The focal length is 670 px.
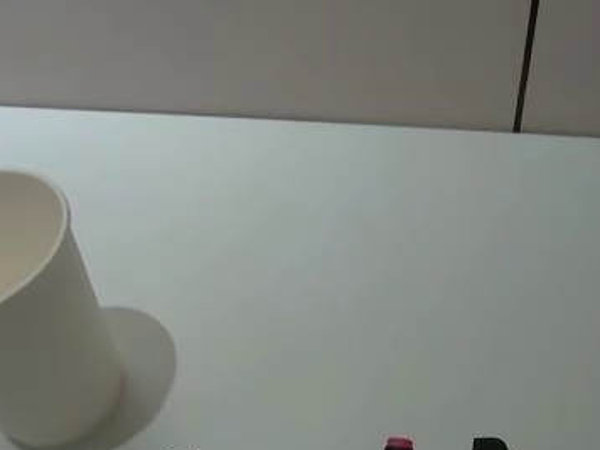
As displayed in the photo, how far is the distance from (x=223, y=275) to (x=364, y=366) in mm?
104

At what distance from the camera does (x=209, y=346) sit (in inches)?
14.19

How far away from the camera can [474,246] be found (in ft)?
1.28

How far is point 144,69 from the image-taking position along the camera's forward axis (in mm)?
488

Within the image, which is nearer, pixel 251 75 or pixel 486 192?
pixel 486 192

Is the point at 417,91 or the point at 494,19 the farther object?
the point at 417,91

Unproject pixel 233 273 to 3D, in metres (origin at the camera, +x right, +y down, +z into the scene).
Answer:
(-0.039, 0.029, 0.394)

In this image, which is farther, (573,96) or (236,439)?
(573,96)

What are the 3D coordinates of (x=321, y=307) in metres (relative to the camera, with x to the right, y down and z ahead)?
(0.012, 0.047, 0.371)

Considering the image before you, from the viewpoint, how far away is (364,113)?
0.47 meters

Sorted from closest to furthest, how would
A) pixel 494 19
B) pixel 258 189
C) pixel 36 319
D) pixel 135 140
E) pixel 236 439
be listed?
pixel 36 319, pixel 236 439, pixel 494 19, pixel 258 189, pixel 135 140

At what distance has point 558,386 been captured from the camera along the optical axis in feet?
1.07

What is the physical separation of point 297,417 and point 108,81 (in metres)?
0.30

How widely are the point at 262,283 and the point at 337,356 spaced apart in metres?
0.07

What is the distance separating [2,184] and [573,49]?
0.33 metres

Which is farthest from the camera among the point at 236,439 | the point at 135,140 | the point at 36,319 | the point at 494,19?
the point at 135,140

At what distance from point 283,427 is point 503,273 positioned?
153 millimetres

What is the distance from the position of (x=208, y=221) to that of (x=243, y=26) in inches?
5.17

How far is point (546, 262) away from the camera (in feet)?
1.24

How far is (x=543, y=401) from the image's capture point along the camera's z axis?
0.32 metres

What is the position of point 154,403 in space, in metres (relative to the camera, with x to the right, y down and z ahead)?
(-0.075, 0.092, 0.339)

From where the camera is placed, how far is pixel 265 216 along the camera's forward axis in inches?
16.67

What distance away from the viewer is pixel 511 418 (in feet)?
1.04
